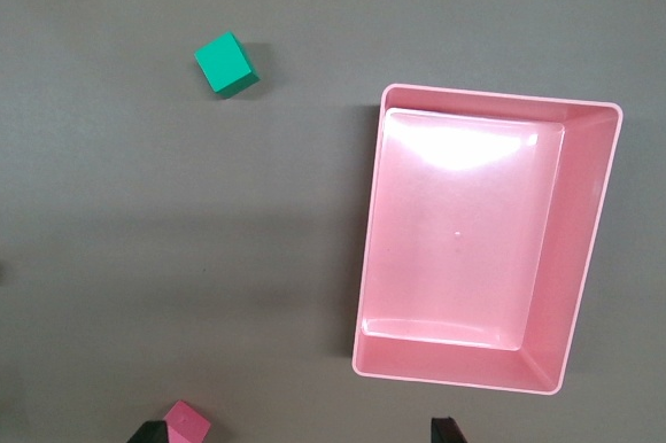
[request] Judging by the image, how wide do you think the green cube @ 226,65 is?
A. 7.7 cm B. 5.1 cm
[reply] B
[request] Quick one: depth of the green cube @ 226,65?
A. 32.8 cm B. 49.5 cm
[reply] B
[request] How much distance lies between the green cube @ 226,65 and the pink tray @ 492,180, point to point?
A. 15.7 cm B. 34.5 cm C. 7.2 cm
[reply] B
